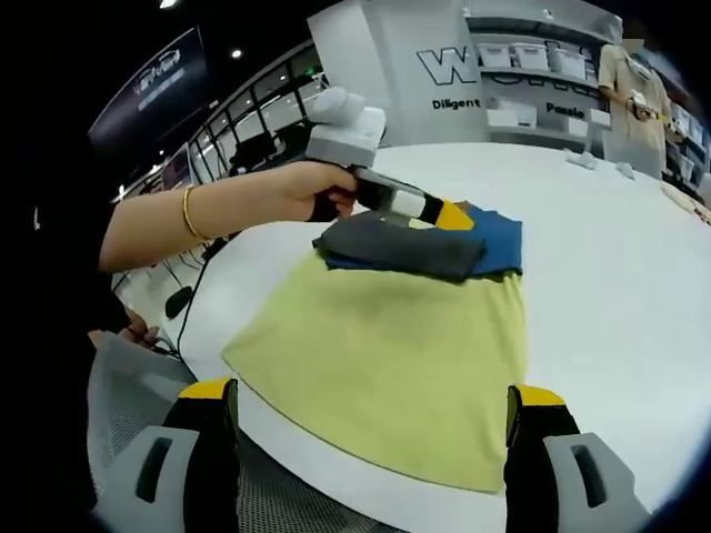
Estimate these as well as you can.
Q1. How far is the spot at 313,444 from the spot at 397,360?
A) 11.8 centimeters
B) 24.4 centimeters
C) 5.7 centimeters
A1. A

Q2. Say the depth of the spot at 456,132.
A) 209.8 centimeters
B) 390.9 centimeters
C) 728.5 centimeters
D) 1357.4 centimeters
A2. A

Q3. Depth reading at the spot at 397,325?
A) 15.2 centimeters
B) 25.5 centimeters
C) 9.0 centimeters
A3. B

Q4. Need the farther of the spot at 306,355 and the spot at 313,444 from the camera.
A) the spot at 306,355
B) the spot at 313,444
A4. A

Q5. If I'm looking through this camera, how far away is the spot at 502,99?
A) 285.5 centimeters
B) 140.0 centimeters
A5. B

